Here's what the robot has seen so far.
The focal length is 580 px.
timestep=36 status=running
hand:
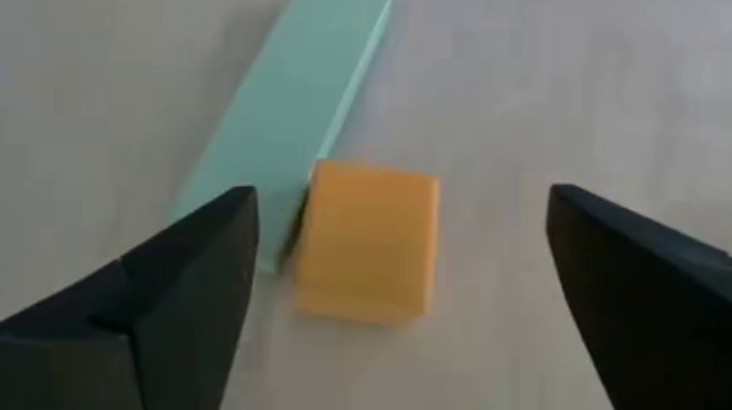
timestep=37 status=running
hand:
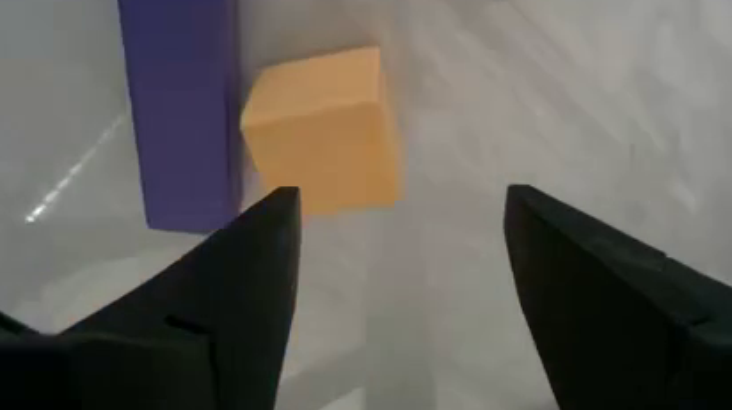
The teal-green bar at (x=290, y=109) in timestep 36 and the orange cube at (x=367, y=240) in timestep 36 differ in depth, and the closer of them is the orange cube.
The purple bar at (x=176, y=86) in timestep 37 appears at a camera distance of 132 mm.
